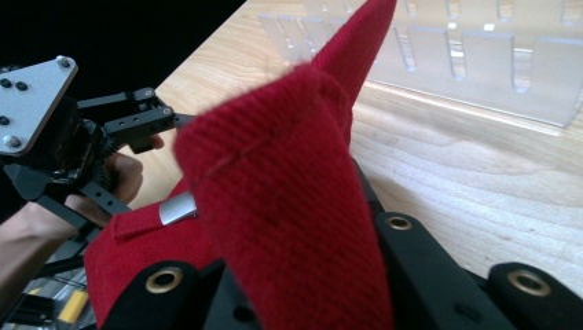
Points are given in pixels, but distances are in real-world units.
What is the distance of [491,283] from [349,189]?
1.40 inches

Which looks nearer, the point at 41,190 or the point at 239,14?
the point at 41,190

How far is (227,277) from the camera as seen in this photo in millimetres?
67

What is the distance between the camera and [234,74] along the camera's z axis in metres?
0.424

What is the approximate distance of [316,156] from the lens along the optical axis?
61mm

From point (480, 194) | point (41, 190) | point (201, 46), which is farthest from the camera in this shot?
point (201, 46)

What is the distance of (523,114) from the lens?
0.205m

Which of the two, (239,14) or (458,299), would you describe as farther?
(239,14)

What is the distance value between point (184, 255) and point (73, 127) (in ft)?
0.424

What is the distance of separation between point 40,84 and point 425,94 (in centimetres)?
27.3

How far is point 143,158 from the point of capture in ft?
1.336

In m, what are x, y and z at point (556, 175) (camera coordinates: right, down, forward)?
(0.160, 0.006, 0.179)

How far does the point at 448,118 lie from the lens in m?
0.232

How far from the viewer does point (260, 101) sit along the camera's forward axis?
0.185ft

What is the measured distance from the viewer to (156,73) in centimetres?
77.1

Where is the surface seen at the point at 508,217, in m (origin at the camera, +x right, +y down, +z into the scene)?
(0.131, 0.032, 0.179)
